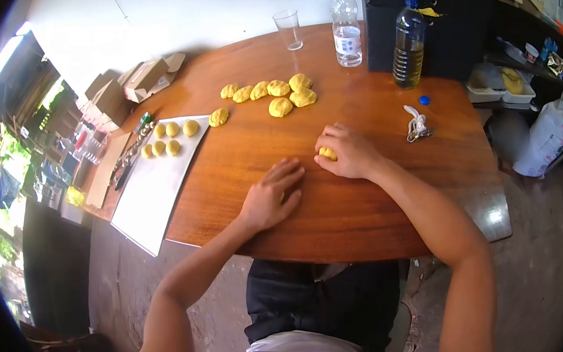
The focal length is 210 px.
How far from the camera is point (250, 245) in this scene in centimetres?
39.5

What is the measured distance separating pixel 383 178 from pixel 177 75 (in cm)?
105.1

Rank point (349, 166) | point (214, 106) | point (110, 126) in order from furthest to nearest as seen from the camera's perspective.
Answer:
point (110, 126), point (214, 106), point (349, 166)

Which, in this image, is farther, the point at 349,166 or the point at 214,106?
the point at 214,106

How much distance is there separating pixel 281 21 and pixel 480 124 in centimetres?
70.1

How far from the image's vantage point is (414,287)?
0.765m

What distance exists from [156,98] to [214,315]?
1258mm

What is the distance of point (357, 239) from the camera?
1.115 feet

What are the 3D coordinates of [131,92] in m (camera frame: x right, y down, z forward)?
(-0.742, -0.390, 0.765)

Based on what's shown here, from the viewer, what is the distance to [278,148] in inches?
18.99

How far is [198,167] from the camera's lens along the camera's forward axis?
0.538 meters

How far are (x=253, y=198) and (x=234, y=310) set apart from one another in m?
1.009

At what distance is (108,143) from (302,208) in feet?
3.849

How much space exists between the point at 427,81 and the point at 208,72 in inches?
32.26

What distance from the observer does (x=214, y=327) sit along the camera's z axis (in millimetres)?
998

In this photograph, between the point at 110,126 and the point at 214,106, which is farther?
the point at 110,126

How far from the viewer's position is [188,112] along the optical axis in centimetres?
68.0

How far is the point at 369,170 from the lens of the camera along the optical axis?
34.6 centimetres

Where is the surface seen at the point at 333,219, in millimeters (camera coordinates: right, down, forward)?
(93, 79, 367)

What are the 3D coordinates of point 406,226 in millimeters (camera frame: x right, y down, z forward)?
(223, 95, 324)

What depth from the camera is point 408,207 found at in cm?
30.6

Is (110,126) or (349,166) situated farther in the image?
(110,126)

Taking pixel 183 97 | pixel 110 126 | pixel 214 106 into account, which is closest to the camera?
pixel 214 106
